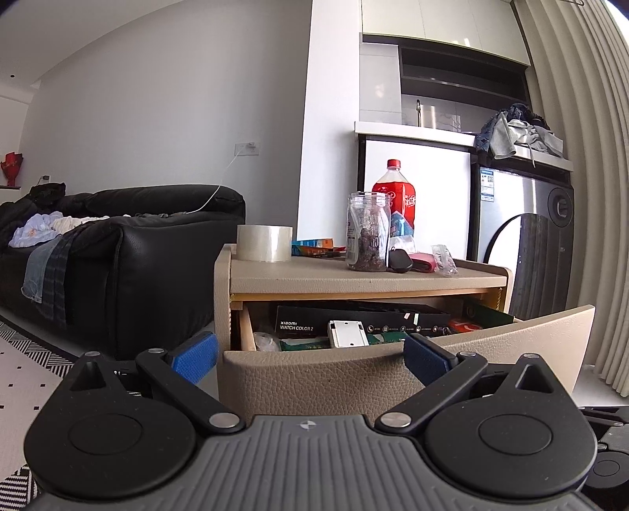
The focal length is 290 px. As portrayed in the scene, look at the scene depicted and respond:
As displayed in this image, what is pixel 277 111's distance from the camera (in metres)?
1.702

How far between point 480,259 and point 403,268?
0.876 metres

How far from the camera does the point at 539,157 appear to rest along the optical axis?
3.207 ft

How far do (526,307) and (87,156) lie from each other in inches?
128.96

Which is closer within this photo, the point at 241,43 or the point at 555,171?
the point at 555,171

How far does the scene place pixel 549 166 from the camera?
0.985 m

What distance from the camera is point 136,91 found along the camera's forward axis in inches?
70.61

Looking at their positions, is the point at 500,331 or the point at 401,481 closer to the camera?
the point at 401,481

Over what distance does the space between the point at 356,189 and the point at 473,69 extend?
4.210 ft

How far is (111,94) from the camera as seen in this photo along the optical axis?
1829mm

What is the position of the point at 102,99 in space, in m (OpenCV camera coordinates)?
(-1.891, -1.492, 1.848)

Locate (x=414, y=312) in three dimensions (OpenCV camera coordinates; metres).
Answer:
(0.138, 0.065, 0.371)

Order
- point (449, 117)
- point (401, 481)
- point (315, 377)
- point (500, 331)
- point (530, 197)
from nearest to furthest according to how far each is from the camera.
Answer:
point (401, 481) < point (315, 377) < point (500, 331) < point (530, 197) < point (449, 117)

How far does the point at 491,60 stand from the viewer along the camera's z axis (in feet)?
4.003

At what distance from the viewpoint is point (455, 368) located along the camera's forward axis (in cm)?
8.3

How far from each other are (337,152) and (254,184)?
0.714m

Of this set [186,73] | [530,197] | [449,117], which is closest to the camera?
[530,197]

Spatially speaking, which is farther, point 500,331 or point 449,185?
point 449,185

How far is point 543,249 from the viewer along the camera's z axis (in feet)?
3.256

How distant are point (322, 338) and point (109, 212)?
1892 mm

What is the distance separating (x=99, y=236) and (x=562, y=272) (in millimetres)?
1839

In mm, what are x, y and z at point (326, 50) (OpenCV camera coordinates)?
(78, -1060, 1182)

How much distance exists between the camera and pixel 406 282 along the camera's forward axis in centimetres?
33.9
